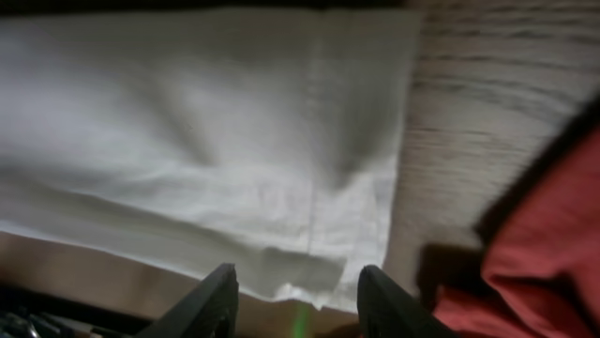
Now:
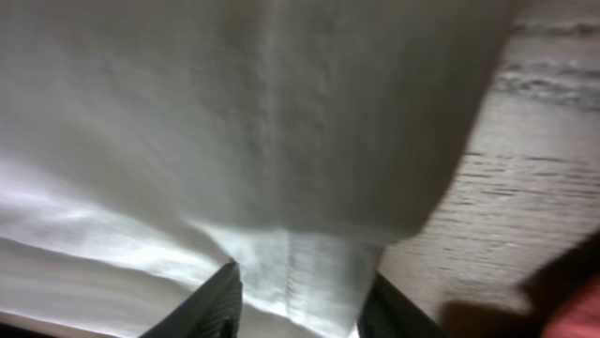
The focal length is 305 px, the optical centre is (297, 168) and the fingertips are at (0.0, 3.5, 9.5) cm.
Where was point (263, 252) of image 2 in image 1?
[292, 203]
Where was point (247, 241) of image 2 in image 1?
[281, 194]
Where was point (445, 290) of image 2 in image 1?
[422, 234]
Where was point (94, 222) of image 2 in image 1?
[166, 180]
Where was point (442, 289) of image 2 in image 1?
[420, 234]
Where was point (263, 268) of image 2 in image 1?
[291, 219]
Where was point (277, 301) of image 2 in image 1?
[299, 244]
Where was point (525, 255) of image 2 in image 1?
[472, 203]
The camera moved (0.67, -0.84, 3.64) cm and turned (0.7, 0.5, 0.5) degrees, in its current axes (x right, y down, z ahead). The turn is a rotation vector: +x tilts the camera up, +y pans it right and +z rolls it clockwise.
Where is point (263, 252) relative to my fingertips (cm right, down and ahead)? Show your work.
Match in image 1: (292, 203)
Lens distortion: small
Corrected for the turn = (292, 203) rotated by (-0.7, -0.5, -0.5) degrees = (290, 207)
Disparity in y = 207 − 252 = -45 px
Pixels from centre = 207 − 168 = 39 px
Depth = (focal length × move down − pixels from centre × move ahead) / disparity = (305 × (-0.84) − 39 × 3.64) / (-45) = (-256.2 − 141.96) / (-45) = -398.16 / (-45) = 8.8 cm
Right of the camera = (x − centre x) × depth / focal length = (263 − 297) × 8.8 / 305 = -1.0 cm
Down from the camera = (y − centre y) × depth / focal length = (252 − 168) × 8.8 / 305 = 2.4 cm
From the fingertips = (right, down, depth) − fingertips = (-1.0, 2.4, 8.8) − (0.0, 3.5, 9.5) = (-1.0, -1.1, -0.7) cm
Is that point where the fingertips would close? maybe
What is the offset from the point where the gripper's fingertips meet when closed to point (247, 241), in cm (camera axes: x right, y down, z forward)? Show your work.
Match in image 1: (281, 194)
Lens distortion: small
Corrected for the turn = (281, 194) rotated by (-0.7, -0.5, -0.5) degrees = (279, 198)
Disparity in y = 198 − 241 = -43 px
Pixels from centre = 198 − 168 = 30 px
Depth = (focal length × move down − pixels from centre × move ahead) / disparity = (305 × (-0.84) − 30 × 3.64) / (-43) = (-256.2 − 109.2) / (-43) = -365.4 / (-43) = 8.5 cm
Right of the camera = (x − centre x) × depth / focal length = (247 − 297) × 8.5 / 305 = -1.4 cm
Down from the camera = (y − centre y) × depth / focal length = (241 − 168) × 8.5 / 305 = 2.0 cm
From the fingertips = (right, down, depth) − fingertips = (-1.4, 2.0, 8.5) − (0.0, 3.5, 9.5) = (-1.4, -1.5, -1.0) cm
Is that point where the fingertips would close? maybe
